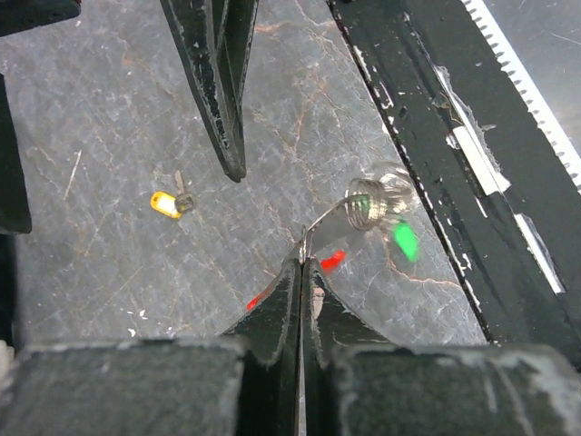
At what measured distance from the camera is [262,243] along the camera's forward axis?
0.412 m

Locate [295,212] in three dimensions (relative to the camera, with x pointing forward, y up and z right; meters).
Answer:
(0.405, 0.006, 0.006)

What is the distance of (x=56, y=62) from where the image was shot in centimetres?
58.4

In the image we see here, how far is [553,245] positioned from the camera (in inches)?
12.30

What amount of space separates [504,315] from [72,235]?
0.501 m

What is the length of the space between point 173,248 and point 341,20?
314 millimetres

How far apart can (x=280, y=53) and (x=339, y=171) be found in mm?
160

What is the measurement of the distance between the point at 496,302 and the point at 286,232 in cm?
20.4

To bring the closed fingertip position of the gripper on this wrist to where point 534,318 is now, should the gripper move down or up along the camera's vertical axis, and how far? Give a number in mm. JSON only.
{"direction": "down", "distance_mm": 63}

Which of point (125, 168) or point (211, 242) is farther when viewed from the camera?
point (125, 168)

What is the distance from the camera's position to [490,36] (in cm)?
36.1

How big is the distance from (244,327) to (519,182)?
0.325 m

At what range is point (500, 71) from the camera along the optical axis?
0.350 m

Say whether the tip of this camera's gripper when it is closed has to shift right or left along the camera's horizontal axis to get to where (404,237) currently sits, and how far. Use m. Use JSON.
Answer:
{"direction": "right", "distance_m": 0.102}

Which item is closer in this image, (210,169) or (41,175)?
(210,169)

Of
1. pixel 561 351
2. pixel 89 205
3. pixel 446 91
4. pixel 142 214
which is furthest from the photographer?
pixel 89 205

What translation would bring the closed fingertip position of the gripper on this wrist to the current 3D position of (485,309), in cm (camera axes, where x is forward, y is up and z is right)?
(17.6, -5.9, 16.1)

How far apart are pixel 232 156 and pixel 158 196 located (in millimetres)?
366

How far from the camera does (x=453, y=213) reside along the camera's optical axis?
348mm

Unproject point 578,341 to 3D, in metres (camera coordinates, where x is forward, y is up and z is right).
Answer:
(0.294, -0.096, 0.226)

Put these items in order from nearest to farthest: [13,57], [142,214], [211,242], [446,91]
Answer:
[446,91] < [211,242] < [142,214] < [13,57]

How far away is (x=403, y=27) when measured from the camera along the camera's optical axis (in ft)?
1.293

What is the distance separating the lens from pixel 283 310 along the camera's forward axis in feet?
0.319

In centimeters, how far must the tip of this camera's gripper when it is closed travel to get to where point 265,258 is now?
26.2

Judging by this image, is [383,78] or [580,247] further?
[383,78]

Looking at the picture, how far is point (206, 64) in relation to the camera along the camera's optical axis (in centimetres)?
11.5

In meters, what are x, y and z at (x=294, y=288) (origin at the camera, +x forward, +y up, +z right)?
(0.115, -0.021, 0.001)
